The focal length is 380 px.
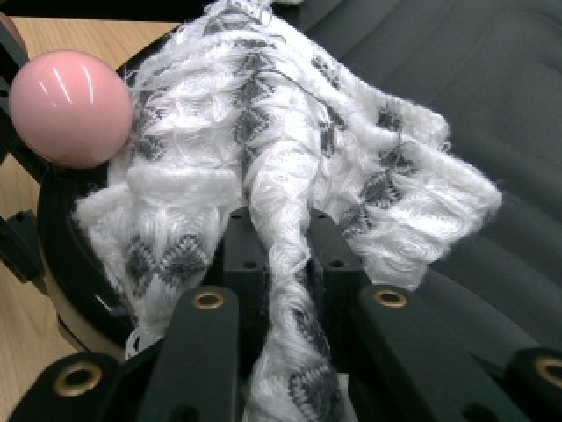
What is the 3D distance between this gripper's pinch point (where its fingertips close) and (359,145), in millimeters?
39

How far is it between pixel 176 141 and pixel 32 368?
0.145 m

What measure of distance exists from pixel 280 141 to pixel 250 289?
40 millimetres

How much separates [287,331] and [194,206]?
0.038 m

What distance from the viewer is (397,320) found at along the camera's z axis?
6.6cm

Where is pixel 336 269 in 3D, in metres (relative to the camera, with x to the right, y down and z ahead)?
(0.011, 0.012, 0.078)

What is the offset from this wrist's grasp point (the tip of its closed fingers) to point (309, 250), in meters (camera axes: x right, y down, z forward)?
(0.009, 0.002, -0.026)

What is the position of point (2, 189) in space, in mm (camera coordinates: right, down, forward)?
(-172, -14, 219)

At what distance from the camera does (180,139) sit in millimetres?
95

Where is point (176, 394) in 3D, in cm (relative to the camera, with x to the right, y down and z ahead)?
(-1.4, 2.4, 4.9)

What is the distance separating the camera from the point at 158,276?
8.7 centimetres

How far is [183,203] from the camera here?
9.2 cm

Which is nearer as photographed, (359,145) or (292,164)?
(292,164)

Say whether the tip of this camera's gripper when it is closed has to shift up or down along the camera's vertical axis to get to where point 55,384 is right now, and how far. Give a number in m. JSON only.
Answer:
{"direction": "down", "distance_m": 0.018}

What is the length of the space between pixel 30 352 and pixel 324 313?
0.534 feet

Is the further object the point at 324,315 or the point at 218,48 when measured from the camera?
the point at 218,48

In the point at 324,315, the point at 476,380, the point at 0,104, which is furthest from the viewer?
the point at 0,104

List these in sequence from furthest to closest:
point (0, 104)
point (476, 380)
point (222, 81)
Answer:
point (0, 104) → point (222, 81) → point (476, 380)

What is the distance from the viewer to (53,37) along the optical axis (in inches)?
13.18

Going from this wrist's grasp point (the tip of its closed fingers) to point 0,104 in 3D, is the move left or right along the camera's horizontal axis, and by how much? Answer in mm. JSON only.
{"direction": "left", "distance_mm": 96}

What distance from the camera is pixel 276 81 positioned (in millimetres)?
104

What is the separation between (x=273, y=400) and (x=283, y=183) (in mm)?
47

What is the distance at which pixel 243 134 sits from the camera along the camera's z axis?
3.88 inches

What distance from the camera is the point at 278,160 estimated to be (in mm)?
95

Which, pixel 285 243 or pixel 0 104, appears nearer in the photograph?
pixel 285 243

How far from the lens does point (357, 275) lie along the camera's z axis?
79mm

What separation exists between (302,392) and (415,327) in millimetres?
24
